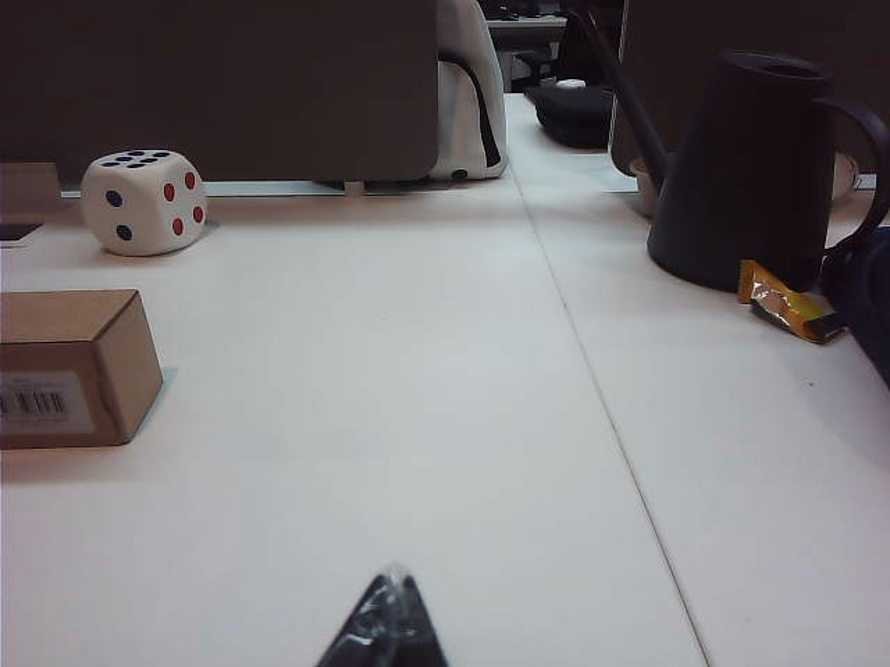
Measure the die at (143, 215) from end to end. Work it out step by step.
True size ≈ 10.3 cm
Edge pixels: (143, 149), (143, 254)
Size in the image = 254 − 149 = 105 px
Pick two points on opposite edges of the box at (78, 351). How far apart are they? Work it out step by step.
True size ≈ 8.8 cm
Edge pixels: (77, 292), (81, 445)
Size in the image = √((81 − 77)² + (445 − 292)²) = 153 px
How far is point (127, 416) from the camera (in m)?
0.352
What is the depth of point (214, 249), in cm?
60.5
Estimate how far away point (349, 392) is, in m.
0.399
